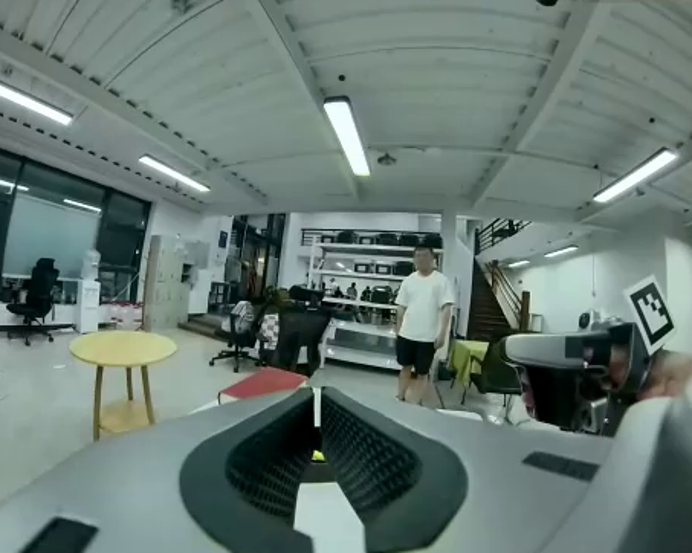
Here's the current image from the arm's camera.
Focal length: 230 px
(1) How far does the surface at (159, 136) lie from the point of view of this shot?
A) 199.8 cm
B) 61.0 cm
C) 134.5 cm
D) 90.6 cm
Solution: A
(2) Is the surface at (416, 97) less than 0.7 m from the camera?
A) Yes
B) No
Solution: B
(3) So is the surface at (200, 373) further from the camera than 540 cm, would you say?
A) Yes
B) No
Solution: B
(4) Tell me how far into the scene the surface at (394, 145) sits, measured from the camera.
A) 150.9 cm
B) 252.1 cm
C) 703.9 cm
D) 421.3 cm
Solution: B
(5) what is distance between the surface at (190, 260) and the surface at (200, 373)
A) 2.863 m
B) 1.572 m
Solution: A
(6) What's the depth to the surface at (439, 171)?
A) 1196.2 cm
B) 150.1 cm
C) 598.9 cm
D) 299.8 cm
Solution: D
